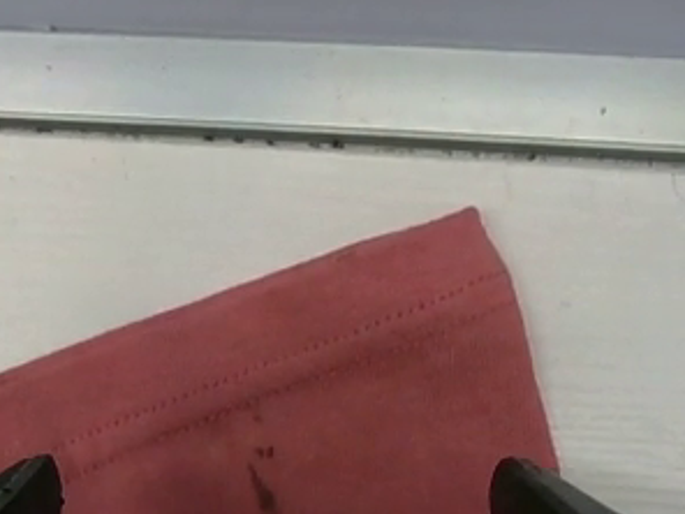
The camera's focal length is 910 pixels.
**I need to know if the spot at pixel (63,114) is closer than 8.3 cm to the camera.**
no

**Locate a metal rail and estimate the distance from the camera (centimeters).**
(264,91), 19.2 cm

